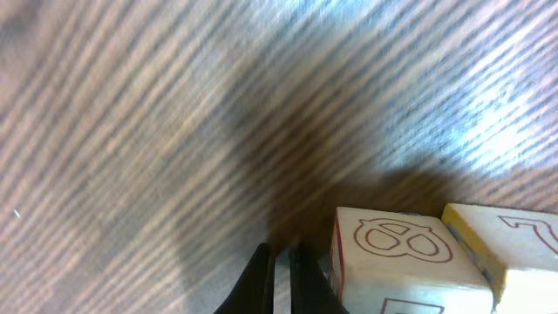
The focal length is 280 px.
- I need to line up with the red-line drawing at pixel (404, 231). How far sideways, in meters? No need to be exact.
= 0.03 to the right
